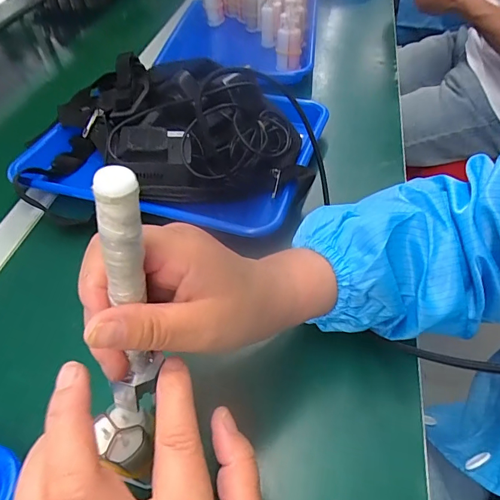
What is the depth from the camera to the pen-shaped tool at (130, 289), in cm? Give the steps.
Edges: (113, 164), (138, 409)
Actual size parallel to the image plane ≈ 11.9 cm
Apparent size = √((138 - 113)² + (409 - 164)²) = 246 px
Focal length ≈ 400 px
Depth = focal length × actual size / apparent size = 400 × 11.9 / 246 = 19.3 cm
